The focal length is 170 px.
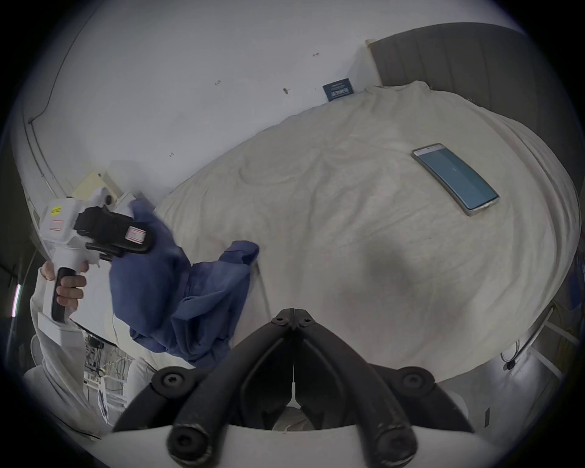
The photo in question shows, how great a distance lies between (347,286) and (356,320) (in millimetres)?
38

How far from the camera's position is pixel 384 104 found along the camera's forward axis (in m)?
0.414

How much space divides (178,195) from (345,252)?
104.8 centimetres

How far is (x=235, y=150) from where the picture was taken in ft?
2.944

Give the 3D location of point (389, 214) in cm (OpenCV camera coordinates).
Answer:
(12.7, -2.6, 20.3)

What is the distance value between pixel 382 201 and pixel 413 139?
0.190 m

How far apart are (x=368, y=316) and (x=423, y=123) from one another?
0.421 meters

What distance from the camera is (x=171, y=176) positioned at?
1210 millimetres

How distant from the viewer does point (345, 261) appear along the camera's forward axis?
0.637 feet

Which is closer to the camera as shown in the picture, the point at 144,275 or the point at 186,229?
the point at 144,275

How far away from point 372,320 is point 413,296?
4.8cm

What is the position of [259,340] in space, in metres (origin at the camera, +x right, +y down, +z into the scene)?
(-0.015, 0.049, 0.069)

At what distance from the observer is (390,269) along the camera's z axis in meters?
0.164

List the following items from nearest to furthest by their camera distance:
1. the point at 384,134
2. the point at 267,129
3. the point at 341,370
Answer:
the point at 341,370
the point at 384,134
the point at 267,129

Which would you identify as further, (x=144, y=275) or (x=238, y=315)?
(x=238, y=315)

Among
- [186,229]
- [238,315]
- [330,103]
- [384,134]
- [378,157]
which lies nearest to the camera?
[238,315]

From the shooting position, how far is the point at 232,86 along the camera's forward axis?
782 mm

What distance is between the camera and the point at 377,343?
127mm

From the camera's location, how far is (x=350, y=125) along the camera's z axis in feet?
1.308

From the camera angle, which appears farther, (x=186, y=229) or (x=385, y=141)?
(x=186, y=229)

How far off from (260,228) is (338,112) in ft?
1.863

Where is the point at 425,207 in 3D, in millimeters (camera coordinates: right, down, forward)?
(175, -36, 182)

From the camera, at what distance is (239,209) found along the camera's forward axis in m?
0.379
